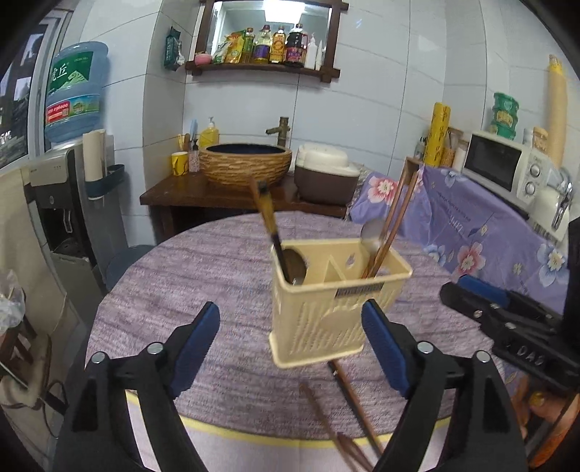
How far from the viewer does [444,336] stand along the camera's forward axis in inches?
12.16

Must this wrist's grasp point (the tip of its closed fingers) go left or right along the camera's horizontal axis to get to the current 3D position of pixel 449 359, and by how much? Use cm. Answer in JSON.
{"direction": "right", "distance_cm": 6.3}

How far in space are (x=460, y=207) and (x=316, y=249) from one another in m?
0.847

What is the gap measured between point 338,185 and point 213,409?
69.6 centimetres

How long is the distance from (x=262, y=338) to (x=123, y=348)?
0.708 ft

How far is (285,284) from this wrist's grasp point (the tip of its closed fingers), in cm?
5.1

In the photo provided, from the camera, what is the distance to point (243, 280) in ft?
1.298

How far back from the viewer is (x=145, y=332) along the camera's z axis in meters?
0.263

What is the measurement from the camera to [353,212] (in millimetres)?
785

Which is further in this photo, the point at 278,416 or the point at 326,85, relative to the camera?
the point at 326,85

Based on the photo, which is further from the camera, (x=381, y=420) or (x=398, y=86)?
(x=398, y=86)

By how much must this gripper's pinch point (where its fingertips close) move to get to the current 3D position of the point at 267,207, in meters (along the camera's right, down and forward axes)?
(-0.017, -0.063, 0.038)

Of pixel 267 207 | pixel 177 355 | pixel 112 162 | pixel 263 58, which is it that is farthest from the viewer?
pixel 263 58

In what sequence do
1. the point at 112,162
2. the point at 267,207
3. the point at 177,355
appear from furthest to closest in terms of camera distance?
1. the point at 112,162
2. the point at 267,207
3. the point at 177,355

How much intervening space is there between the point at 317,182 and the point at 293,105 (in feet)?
1.863

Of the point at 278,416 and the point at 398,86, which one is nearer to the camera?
the point at 278,416

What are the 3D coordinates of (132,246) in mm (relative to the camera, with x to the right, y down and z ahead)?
(-737, 13, 849)

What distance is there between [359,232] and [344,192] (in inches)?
7.70

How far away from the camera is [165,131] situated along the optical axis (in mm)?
800

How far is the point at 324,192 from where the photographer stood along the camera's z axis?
0.733m

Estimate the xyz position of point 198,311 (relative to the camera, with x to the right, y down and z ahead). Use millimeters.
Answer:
(-146, 107, 321)

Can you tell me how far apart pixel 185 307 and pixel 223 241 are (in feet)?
0.683

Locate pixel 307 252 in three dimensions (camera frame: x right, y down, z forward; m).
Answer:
(0.019, 0.009, 0.245)

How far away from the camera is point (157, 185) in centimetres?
80.4

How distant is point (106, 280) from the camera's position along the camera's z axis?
2.215 ft

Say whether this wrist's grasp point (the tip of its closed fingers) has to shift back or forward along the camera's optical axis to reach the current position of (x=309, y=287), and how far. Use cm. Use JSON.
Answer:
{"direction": "forward", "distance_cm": 5.2}

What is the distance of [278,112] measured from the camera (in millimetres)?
992
